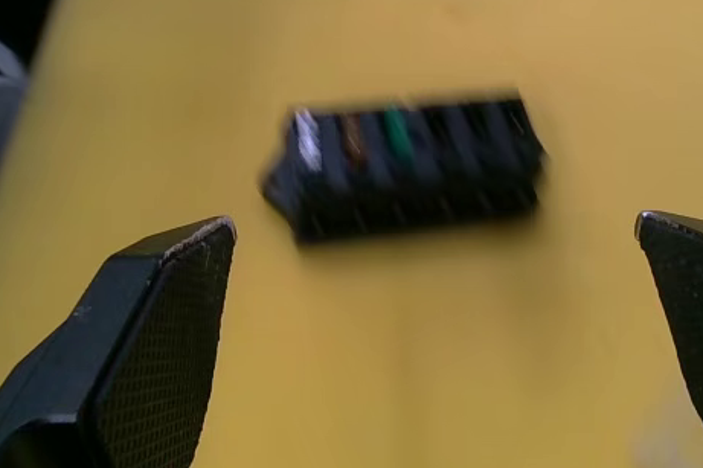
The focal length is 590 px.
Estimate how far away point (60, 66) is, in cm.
25.0
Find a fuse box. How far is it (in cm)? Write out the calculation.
Location: (407, 177)
Endpoints: (262, 178), (542, 162)
Span in the image = √((542 - 262)² + (178 - 162)²) = 280 px
Real span ≈ 10.3 cm
Depth = focal length · real span / span in the image = 590 · 10.3 / 280 = 21.7 cm
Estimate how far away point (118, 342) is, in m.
0.061
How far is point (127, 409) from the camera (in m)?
0.061
